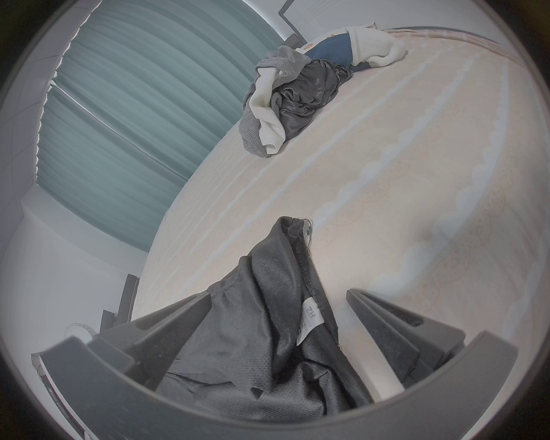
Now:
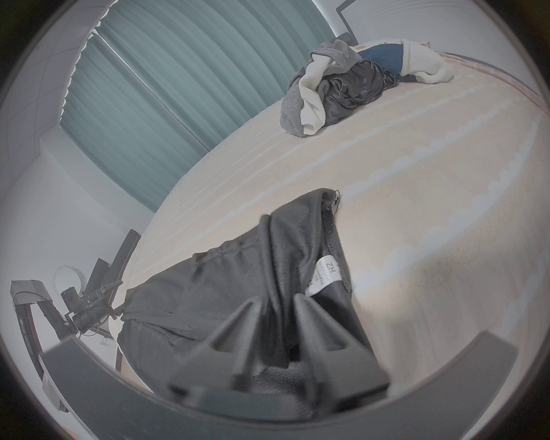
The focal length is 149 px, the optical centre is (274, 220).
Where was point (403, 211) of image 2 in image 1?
[379, 231]
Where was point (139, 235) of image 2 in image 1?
[138, 278]
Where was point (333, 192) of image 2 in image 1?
[303, 221]
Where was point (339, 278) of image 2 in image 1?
[321, 321]
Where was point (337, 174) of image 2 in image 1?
[305, 197]
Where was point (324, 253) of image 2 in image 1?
[305, 295]
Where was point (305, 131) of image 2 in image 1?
[268, 151]
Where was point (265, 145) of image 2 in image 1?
[234, 171]
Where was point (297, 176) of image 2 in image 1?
[267, 206]
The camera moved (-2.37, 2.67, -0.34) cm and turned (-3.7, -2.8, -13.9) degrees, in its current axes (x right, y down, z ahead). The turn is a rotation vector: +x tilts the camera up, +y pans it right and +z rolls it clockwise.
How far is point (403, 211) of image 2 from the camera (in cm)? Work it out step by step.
In image 1: (379, 231)
Lens distortion: too large to triangulate
Depth by eye ~ 9.1 cm
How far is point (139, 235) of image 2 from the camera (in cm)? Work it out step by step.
In image 1: (138, 278)
Lens distortion: too large to triangulate
Depth by eye ~ 183.0 cm
